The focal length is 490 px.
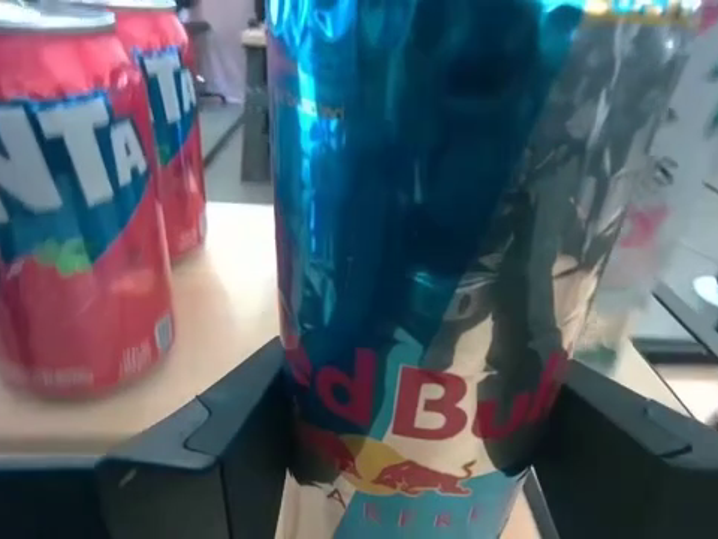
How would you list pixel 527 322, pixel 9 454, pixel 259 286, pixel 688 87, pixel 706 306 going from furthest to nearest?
pixel 706 306 → pixel 259 286 → pixel 9 454 → pixel 688 87 → pixel 527 322

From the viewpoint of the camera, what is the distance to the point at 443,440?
0.227ft

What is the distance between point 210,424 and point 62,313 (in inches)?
4.51

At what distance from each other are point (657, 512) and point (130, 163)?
0.507 feet

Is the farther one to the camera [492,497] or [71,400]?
[71,400]

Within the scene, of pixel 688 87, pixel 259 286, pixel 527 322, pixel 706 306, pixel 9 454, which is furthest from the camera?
pixel 706 306

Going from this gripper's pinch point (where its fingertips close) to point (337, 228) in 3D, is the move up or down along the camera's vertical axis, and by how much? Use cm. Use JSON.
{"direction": "up", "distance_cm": 2.5}

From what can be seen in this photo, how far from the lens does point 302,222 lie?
6.3 cm

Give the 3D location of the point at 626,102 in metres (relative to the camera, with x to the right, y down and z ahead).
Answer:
(0.028, -0.018, 0.051)

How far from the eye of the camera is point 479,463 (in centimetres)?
7.2

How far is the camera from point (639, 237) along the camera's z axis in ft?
0.480

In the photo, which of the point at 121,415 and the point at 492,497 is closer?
the point at 492,497

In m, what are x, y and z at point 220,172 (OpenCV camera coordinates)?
(-0.950, -0.662, 3.339)

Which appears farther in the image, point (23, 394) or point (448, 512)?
point (23, 394)

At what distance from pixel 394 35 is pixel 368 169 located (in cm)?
1.4

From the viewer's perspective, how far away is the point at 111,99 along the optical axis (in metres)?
0.139

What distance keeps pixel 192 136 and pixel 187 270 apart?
69 millimetres

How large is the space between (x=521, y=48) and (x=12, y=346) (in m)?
0.177

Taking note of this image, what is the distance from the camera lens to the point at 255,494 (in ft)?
0.236

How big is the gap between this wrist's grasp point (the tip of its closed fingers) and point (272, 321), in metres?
0.127

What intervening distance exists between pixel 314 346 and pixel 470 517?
1.55 inches

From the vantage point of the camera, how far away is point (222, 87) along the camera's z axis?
4098mm

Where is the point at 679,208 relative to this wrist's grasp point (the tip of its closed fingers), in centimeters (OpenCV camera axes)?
(8.6, -3.8, 3.5)

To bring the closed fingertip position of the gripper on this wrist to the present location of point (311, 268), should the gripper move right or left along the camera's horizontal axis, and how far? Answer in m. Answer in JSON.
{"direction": "left", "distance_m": 0.017}

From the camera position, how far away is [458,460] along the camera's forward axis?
0.071m

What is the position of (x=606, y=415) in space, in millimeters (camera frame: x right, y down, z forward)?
(36, 21, 70)

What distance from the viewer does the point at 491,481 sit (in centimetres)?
7.6
